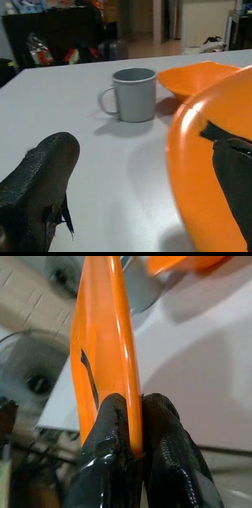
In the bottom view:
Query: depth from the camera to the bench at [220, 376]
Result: Maybe 19.7 centimetres.
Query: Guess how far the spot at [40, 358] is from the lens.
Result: Somewhere near 97.3 centimetres.
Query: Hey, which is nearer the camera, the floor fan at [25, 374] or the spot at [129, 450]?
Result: That's the spot at [129, 450].
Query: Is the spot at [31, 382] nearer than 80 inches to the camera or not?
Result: Yes
